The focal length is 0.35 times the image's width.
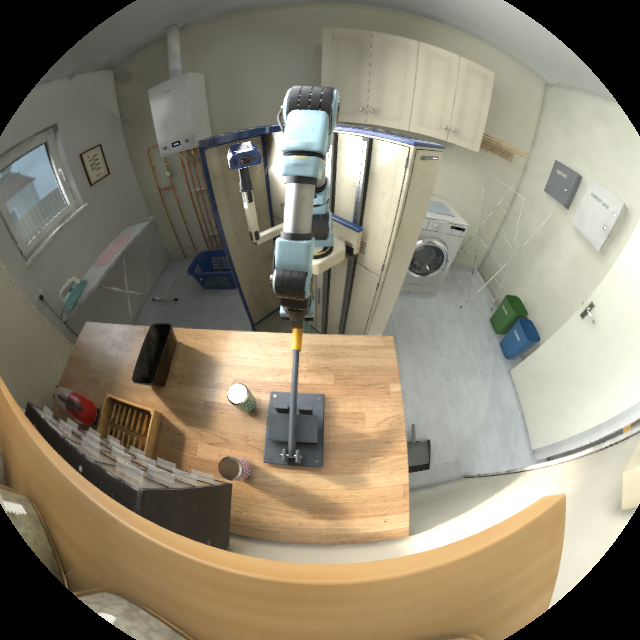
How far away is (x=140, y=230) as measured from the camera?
1322 millimetres

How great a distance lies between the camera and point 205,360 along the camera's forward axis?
0.641m

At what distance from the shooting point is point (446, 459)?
116.4 centimetres

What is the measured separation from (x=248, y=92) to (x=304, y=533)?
249.7cm

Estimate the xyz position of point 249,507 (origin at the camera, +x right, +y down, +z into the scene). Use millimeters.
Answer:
(-175, 464, 393)

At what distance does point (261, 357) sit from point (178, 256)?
8.580 feet

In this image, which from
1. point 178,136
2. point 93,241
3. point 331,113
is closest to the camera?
point 331,113

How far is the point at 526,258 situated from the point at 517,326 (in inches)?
30.02

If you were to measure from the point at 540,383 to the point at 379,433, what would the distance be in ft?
5.872

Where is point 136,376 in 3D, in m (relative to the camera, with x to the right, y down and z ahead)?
(-0.592, 0.182, 0.530)

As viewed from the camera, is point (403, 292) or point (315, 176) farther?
point (403, 292)

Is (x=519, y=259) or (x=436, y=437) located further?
(x=519, y=259)

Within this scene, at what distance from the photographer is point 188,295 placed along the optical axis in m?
2.055

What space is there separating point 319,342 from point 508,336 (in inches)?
79.75

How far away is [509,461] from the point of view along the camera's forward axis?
3.458 feet

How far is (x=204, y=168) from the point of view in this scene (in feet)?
2.305

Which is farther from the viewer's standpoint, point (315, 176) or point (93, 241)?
point (93, 241)

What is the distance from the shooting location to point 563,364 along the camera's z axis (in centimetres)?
91.5

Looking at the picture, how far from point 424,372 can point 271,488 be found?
1490 mm

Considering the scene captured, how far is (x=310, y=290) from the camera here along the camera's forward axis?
42.4 cm

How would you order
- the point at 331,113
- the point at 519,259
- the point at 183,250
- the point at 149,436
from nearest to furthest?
the point at 331,113 → the point at 149,436 → the point at 519,259 → the point at 183,250

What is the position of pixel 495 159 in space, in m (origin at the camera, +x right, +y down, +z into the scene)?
(1.717, -1.570, 1.275)

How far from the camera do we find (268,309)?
164.2 centimetres
